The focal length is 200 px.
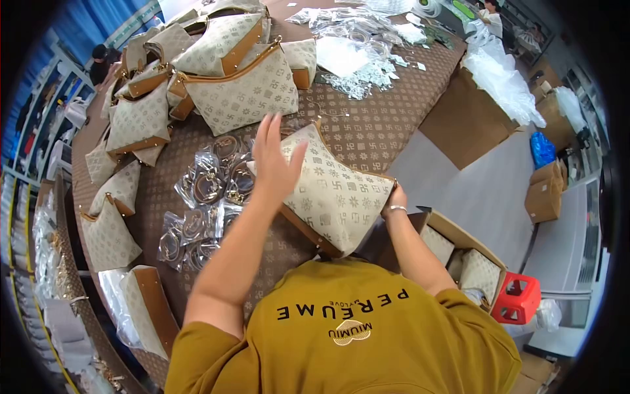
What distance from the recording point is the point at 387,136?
556 mm

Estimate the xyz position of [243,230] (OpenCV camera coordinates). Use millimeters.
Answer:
(-93, 43, 286)

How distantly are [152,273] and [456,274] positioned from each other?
4.633ft

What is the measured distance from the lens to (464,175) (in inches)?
46.52

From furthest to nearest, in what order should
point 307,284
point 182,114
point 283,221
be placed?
point 182,114 → point 283,221 → point 307,284

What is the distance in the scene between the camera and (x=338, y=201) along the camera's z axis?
1.247 feet

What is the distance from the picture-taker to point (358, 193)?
402mm

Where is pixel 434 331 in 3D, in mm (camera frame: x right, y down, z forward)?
(139, 144, 155)

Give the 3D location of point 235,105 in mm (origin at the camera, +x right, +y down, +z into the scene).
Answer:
(-193, -256, 476)

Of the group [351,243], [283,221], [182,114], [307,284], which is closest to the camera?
[307,284]

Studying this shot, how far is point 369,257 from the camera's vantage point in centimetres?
110.2

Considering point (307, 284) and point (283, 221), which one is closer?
point (307, 284)

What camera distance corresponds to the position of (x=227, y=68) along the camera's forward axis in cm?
46.8

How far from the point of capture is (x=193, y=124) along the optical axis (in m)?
0.62

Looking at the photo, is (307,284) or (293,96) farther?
(293,96)

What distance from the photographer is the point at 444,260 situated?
0.86 metres

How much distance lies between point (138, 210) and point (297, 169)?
677 mm

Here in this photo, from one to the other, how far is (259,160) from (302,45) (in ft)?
1.68

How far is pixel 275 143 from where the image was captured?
0.31 m

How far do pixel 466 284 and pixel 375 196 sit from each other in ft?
2.68

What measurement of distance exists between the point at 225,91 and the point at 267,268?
1.573ft

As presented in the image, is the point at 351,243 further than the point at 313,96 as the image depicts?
No

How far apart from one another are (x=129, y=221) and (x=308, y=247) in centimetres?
71.2
